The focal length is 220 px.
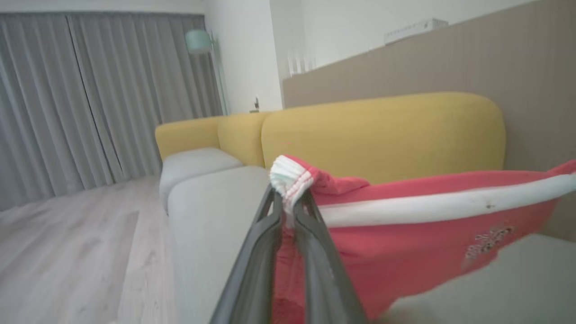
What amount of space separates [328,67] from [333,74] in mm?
56

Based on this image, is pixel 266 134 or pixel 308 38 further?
pixel 308 38

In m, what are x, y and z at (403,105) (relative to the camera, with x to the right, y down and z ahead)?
(0.328, -0.188, 0.618)

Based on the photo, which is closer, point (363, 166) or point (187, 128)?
point (363, 166)

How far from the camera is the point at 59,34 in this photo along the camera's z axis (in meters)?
2.261

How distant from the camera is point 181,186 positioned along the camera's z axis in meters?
1.162

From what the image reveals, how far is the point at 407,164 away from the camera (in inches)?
22.90

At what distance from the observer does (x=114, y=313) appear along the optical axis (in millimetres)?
824

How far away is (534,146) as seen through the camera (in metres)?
0.569

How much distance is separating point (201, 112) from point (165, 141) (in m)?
0.931

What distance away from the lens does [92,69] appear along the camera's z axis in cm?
247.9

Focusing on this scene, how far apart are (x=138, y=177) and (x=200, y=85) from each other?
1.524 meters

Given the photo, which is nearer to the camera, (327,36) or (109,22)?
(327,36)

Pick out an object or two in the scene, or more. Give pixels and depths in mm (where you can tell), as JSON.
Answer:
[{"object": "yellow backrest", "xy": [382, 134], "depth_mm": 635}, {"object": "garment", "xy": [405, 239]}]

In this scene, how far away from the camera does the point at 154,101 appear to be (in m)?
2.860

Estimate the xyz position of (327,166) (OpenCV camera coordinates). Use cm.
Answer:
(15.7, -2.1, 87.1)

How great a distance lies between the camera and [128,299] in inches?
34.90

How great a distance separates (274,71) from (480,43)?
51.33 inches
